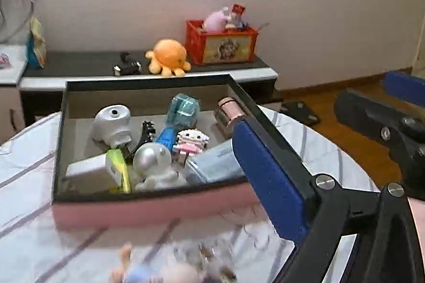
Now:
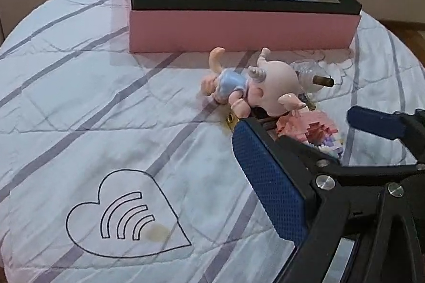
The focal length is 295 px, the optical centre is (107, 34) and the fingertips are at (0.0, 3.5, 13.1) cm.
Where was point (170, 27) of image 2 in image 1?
[91, 214]
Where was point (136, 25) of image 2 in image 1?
[59, 214]
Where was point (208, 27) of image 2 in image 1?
[129, 211]
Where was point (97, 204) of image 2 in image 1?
out of view
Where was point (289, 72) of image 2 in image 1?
[187, 276]
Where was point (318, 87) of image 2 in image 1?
[225, 274]
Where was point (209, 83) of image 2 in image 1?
[118, 275]
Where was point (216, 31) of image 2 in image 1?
[138, 212]
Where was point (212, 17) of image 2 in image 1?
[132, 204]
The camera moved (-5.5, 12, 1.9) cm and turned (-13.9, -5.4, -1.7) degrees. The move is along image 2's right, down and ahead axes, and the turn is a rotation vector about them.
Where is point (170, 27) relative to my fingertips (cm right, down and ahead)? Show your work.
In image 1: (91, 214)
Lens distortion: too large to triangulate
Depth by eye: about 27.2 cm
Right of the camera = (x - centre x) * depth / focal length = (170 - 107) * 27.2 / 295 = 5.8 cm
Down from the camera = (y - centre y) * depth / focal length = (27 - 34) * 27.2 / 295 = -0.6 cm
Offset = (right, down, depth) - fingertips = (5.8, -0.6, 27.2) - (0.0, 3.5, 13.1) = (5.8, -4.1, 14.1) cm
Between the fingers? no
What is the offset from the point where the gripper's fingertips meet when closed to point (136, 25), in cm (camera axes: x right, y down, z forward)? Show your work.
In image 1: (59, 214)
Lens distortion: too large to triangulate
Depth by eye: about 27.3 cm
Right of the camera = (x - centre x) * depth / focal length = (136 - 107) * 27.3 / 295 = 2.7 cm
Down from the camera = (y - centre y) * depth / focal length = (25 - 34) * 27.3 / 295 = -0.8 cm
Offset = (right, down, depth) - fingertips = (2.7, -0.8, 27.3) - (0.0, 3.5, 13.1) = (2.7, -4.3, 14.2) cm
Between the fingers? no
